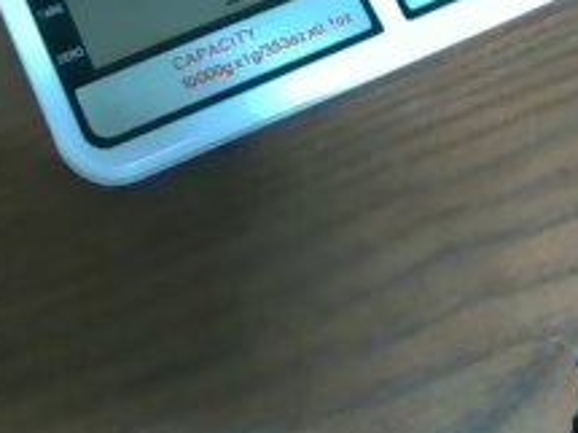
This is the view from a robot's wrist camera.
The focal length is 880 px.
> Range to the point at (479,305)? [centimeters]
19.6
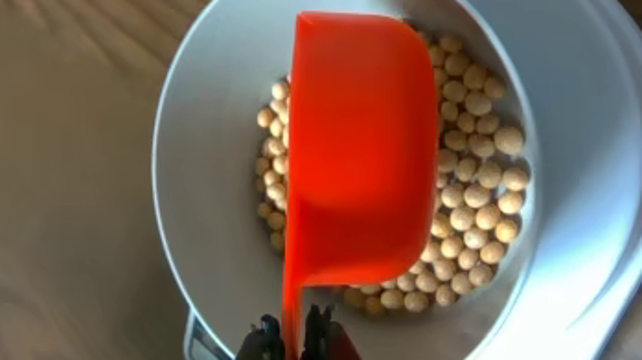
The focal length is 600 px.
> Range to the point at (365,303)? [centimeters]
19.3
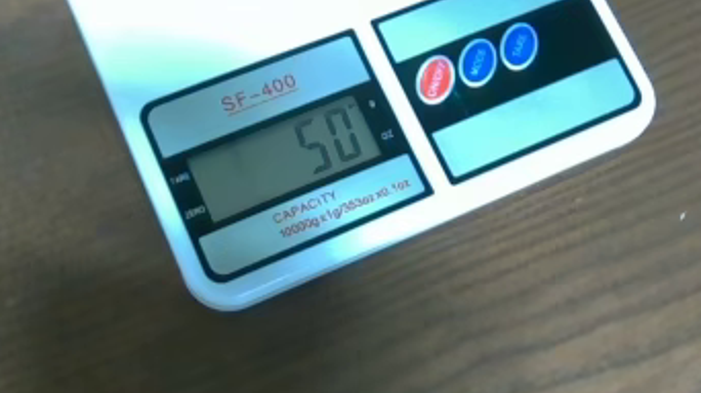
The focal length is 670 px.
> Range to the point at (546,285)? [centimeters]
20.2
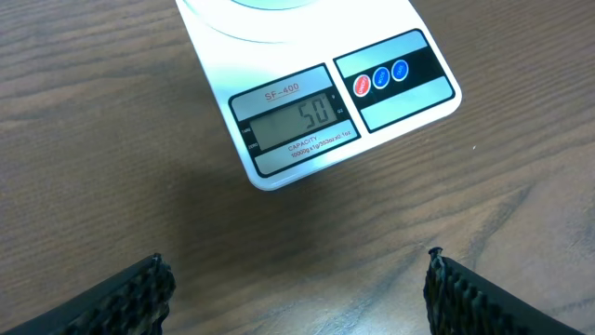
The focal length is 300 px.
> Range to the point at (518,19)? [centimeters]
24.2
